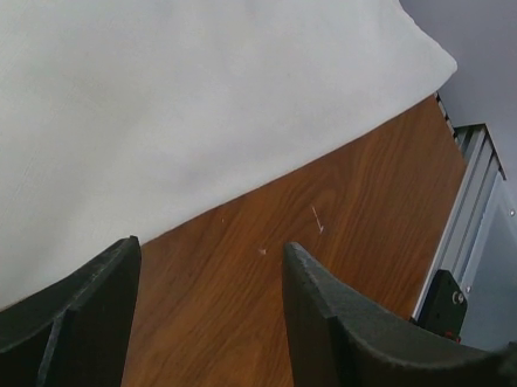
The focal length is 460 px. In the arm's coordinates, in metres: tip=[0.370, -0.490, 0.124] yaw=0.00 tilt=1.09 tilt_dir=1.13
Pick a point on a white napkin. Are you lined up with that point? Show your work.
White napkin: pixel (88, 64)
Where the gripper would land if lowered straight down: (84, 236)
Offset right in the image ≈ -0.002 m
Offset up in the image ≈ 0.087 m
Image right, in the arm's axes = (cos(yaw), sin(yaw)) = (cos(0.00), sin(0.00)) = (1.000, 0.000)
Image up, in the arm's axes = (-sin(yaw), cos(yaw)) = (0.000, 1.000)
Move = offset right × image right + offset up × image up = -0.002 × (1.000, 0.000) + 0.087 × (0.000, 1.000) = (-0.002, 0.087) m
New position = tip + move = (0.370, -0.490) + (-0.002, 0.087) = (0.368, -0.403) m
Distance to move = √((-0.002)² + 0.087²) = 0.087 m
Lined up (within 0.02 m)? 0.087 ≥ 0.02, so no
